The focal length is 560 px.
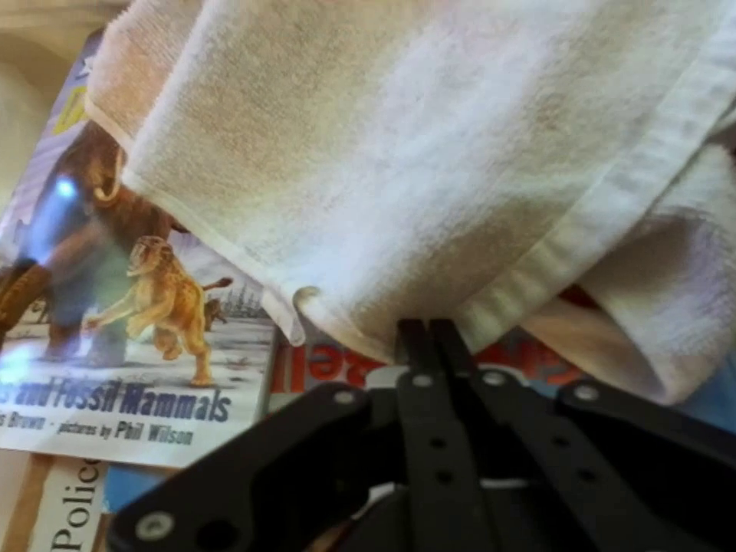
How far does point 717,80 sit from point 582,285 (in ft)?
0.220

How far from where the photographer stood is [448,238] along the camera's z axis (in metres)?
0.156

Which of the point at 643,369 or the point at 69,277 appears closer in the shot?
the point at 643,369

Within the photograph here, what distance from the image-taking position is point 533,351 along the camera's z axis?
17.4 cm

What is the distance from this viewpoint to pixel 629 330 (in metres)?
0.158

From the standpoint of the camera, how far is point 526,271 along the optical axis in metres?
0.158

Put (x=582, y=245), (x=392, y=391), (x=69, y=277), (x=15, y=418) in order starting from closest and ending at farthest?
1. (x=392, y=391)
2. (x=582, y=245)
3. (x=15, y=418)
4. (x=69, y=277)

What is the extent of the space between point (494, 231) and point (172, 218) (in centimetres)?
12.1

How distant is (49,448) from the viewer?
17.3 cm

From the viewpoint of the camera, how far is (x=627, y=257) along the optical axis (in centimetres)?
16.0

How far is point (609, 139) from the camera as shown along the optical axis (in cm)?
16.2

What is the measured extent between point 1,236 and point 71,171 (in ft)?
0.133

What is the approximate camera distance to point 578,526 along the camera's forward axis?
0.082 meters

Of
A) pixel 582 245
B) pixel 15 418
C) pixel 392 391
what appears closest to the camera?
pixel 392 391

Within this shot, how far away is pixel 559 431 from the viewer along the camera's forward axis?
0.338ft

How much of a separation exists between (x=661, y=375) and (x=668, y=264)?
3.0cm

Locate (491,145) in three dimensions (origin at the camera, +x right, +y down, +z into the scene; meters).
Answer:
(0.035, -0.037, 0.164)

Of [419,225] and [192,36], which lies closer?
[419,225]

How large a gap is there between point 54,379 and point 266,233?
88 mm

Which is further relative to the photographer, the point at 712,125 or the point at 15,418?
the point at 15,418

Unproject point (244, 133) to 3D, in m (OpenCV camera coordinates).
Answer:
(-0.044, -0.051, 0.198)

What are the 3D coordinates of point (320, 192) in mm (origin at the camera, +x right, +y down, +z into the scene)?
(-16, -29, 195)
